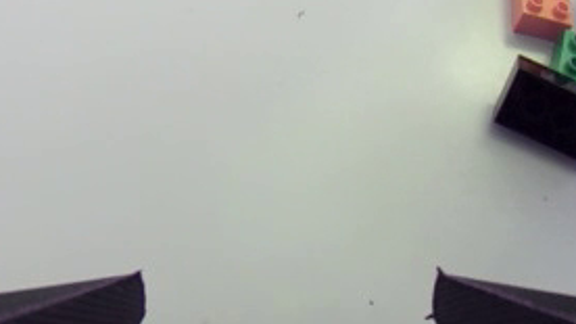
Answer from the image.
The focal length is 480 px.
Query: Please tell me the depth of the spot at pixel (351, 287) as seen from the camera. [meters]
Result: 0.203 meters
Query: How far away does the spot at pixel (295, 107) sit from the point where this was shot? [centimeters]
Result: 23.4 centimeters
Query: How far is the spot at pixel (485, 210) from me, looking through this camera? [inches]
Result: 8.2 inches
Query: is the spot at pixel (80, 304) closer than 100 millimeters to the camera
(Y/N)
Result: Y
